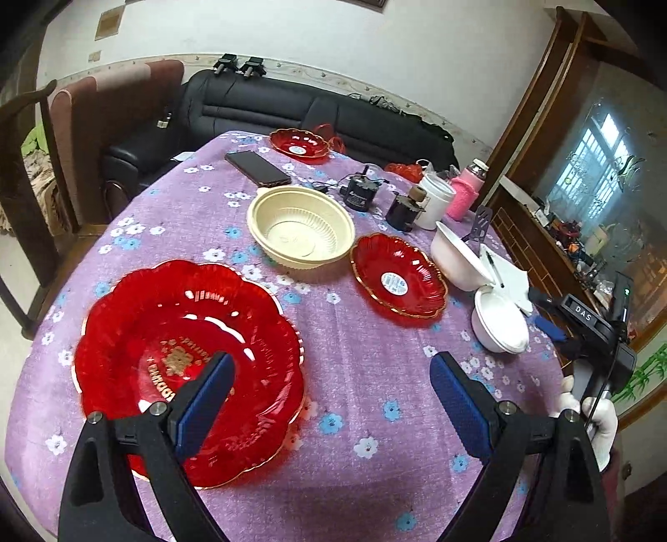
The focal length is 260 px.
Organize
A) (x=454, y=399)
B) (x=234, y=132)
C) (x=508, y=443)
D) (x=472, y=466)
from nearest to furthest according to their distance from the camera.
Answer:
(x=508, y=443) → (x=454, y=399) → (x=472, y=466) → (x=234, y=132)

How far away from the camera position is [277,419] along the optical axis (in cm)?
17.0

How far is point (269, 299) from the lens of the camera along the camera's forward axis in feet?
0.77

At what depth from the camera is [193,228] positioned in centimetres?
31.2

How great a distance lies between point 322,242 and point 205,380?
1.028 feet

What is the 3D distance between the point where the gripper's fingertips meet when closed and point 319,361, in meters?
0.14

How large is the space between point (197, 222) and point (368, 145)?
1.31 metres

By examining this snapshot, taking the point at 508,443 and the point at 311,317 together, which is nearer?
the point at 508,443

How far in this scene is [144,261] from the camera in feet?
0.81

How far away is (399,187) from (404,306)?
41.6 centimetres

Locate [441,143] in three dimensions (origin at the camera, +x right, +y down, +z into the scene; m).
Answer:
(0.697, -0.890, 1.378)

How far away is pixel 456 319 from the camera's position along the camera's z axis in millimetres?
376

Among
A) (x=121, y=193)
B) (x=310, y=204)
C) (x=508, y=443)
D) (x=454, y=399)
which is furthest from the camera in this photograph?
(x=121, y=193)

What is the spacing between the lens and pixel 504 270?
21.59 inches

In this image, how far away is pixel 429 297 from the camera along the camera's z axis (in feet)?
1.21

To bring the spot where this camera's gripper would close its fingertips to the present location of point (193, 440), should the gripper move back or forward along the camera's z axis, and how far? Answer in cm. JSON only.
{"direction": "back", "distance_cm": 6.6}

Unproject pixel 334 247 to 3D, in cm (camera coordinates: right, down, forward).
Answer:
(0.2, -4.7, 36.2)

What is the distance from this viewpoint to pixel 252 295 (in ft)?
0.78

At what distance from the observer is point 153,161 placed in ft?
2.97

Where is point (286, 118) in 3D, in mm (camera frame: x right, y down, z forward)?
(-263, -920, 1223)

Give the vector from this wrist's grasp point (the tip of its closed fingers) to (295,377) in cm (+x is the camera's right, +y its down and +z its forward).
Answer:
(-3.0, 4.3, 6.4)

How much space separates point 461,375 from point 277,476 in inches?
6.98

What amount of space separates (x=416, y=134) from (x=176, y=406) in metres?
1.69

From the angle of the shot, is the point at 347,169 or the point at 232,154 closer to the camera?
the point at 232,154

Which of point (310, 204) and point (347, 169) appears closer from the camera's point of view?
point (310, 204)

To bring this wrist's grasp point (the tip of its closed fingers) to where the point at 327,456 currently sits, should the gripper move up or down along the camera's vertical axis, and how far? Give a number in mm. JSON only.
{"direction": "down", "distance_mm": 123}

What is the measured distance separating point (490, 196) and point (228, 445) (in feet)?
5.83
